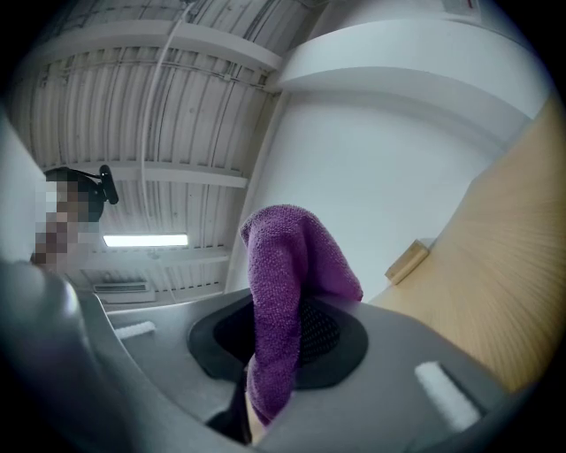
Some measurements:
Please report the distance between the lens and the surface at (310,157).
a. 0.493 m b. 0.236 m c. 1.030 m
c
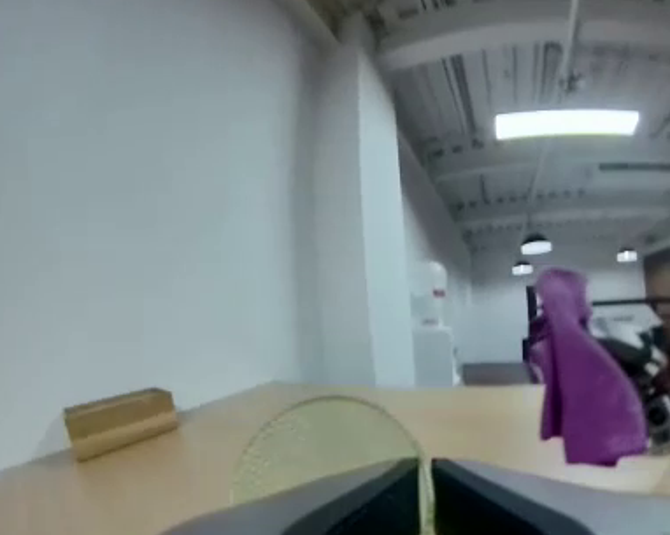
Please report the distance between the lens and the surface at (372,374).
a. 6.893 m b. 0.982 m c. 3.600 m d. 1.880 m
b
